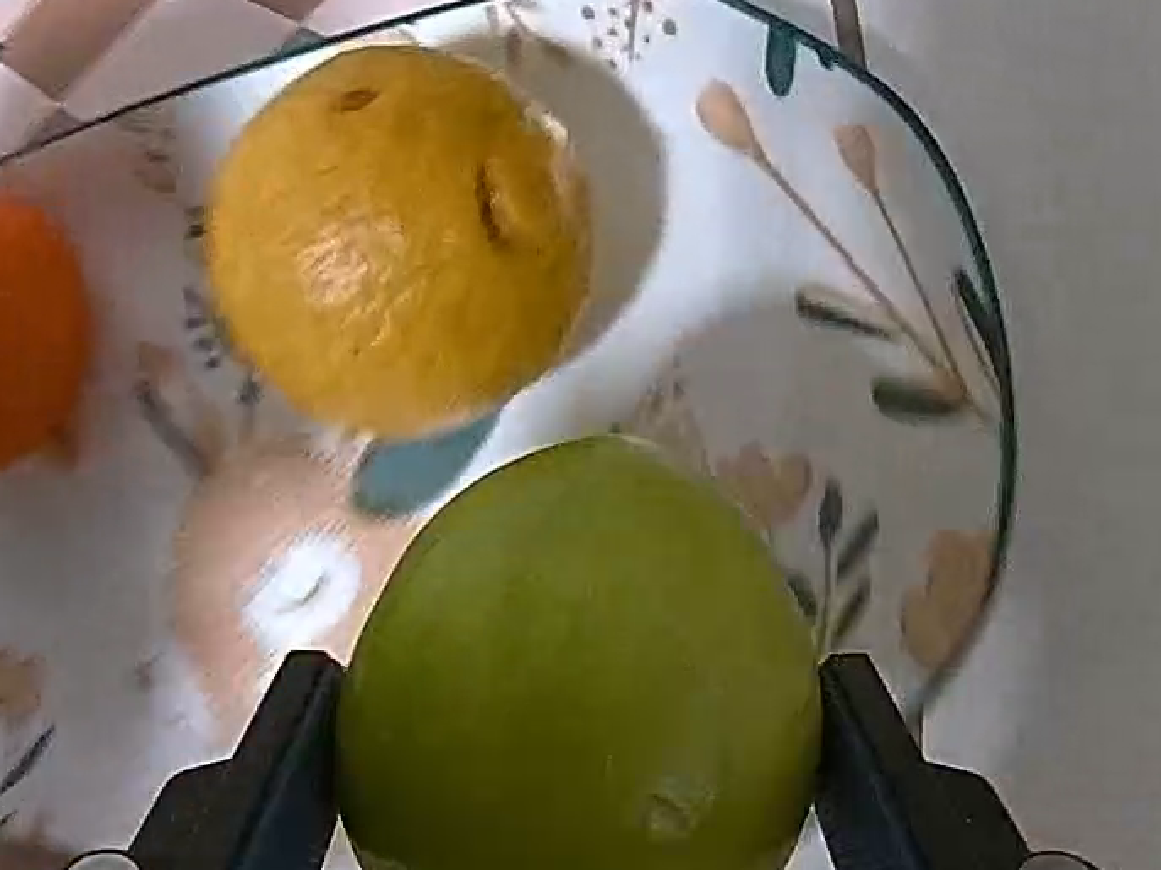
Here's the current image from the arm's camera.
**Question:** Compare the yellow fruit at pixel (397, 217) with the green fruit at pixel (577, 712): which one is closer to the camera?
**Answer:** The green fruit.

**Question:** Please work out how wide the yellow fruit at pixel (397, 217) is. Report lengths in millimetres.
**Answer:** ~57 mm.

